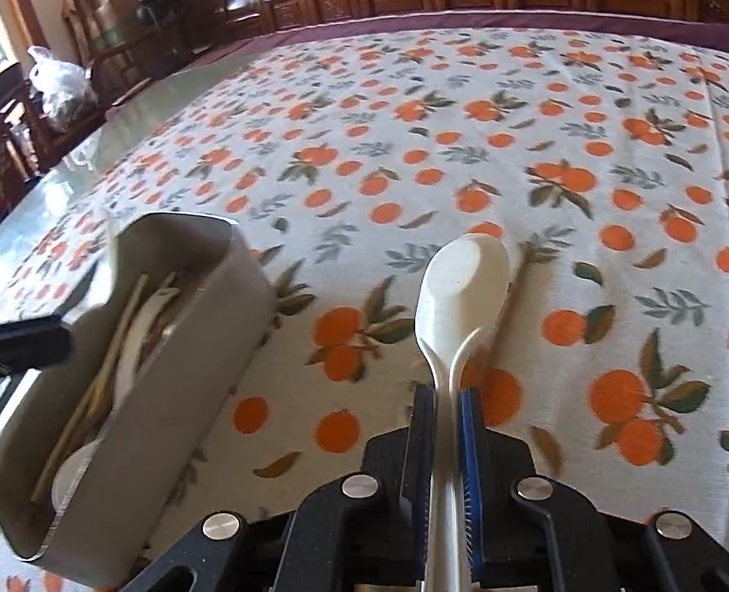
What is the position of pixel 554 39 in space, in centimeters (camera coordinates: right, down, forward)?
(22.2, -32.1, 44.9)

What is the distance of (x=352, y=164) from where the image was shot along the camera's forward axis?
0.342 meters

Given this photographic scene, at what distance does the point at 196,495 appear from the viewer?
18.9 centimetres

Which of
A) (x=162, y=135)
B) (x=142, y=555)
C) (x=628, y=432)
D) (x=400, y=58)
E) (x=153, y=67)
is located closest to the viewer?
(x=628, y=432)

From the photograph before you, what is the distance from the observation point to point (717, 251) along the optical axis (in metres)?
0.188

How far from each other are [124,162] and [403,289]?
518 mm

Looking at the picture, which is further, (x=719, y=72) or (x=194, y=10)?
(x=194, y=10)

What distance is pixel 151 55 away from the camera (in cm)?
154.2

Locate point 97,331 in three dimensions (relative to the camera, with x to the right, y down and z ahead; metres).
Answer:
(-0.182, 0.024, 0.261)

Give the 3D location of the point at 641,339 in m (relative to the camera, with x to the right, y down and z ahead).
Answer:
(0.124, 0.020, 0.173)

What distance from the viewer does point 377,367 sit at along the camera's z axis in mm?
208

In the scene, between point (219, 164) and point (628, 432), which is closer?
point (628, 432)

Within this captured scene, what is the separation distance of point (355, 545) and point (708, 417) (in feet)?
0.516

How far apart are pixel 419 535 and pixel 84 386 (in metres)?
0.272

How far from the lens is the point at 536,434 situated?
0.535 ft

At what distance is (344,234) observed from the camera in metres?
0.283

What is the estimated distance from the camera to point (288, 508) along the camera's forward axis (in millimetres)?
174

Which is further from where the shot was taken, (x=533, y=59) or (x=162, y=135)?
(x=162, y=135)

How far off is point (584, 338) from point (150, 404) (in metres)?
0.197

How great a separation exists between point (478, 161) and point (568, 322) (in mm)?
154

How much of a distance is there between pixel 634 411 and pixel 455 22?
108.8cm

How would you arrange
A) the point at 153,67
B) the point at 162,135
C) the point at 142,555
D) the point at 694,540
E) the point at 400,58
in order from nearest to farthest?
1. the point at 694,540
2. the point at 142,555
3. the point at 400,58
4. the point at 162,135
5. the point at 153,67

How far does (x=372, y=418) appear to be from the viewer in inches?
7.54
